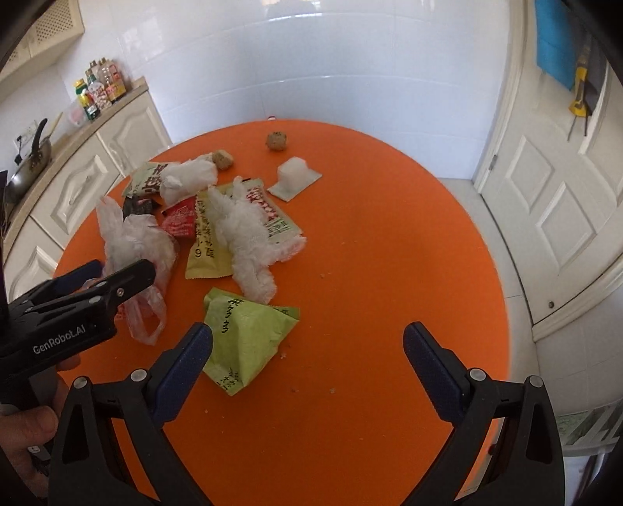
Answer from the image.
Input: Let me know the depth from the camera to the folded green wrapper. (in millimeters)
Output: ~119mm
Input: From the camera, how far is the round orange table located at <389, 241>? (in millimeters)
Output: ~171mm
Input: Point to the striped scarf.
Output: No striped scarf in view, so I can't say.
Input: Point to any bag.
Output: <132, 241>
